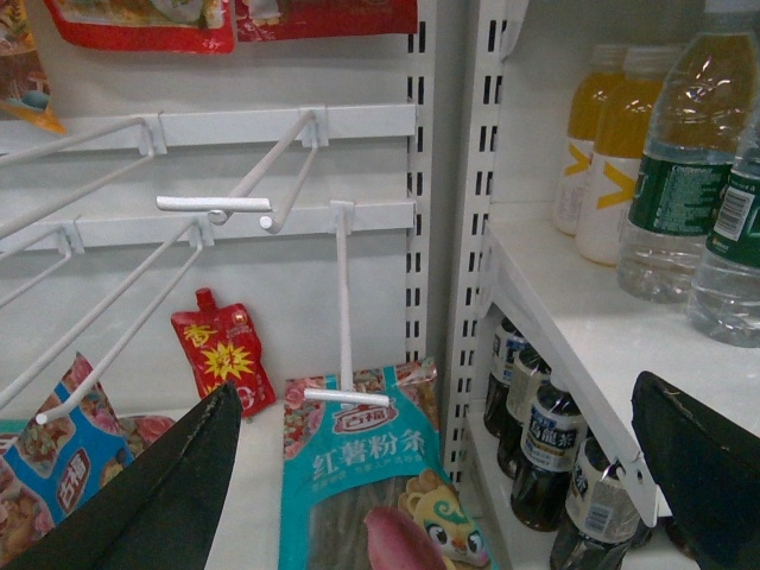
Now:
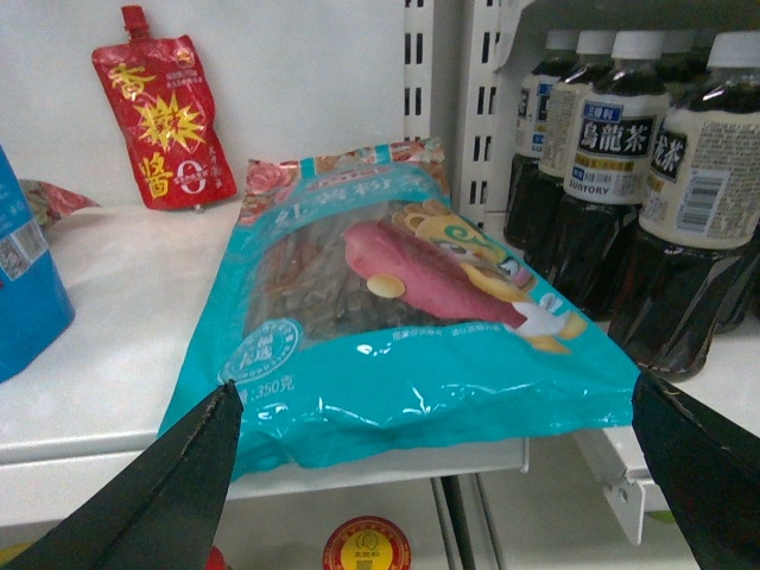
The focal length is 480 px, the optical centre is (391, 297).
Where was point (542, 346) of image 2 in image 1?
out of view
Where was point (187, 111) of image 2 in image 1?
[240, 350]
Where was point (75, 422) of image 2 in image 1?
out of view
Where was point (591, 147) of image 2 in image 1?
[537, 437]
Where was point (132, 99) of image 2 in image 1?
[200, 346]
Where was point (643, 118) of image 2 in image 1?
[569, 430]
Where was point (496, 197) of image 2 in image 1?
[479, 388]
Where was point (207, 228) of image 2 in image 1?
[258, 446]
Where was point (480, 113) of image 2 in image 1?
[465, 336]
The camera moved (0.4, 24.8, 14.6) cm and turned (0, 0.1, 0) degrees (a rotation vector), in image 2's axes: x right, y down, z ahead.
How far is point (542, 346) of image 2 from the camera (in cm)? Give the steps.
Match in image 1: out of view, so can't triangulate
Depth by eye ≈ 23.0 cm
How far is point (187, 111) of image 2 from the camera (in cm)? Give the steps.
Match in image 1: (240, 350)
Lens distortion: small
Corrected for the turn = (240, 350) rotated by (0, -0.1, 0) degrees = (239, 350)
Disparity in y = 350 - 111 = 239 px
Pixels from centre = 350 - 297 = 53 px
Depth = (focal length * move down - pixels from centre * move ahead) / disparity = (480 * 24.8 - 53 * 14.6) / 239 = (11904 - 773.8) / 239 = 11130.2 / 239 = 46.6 cm
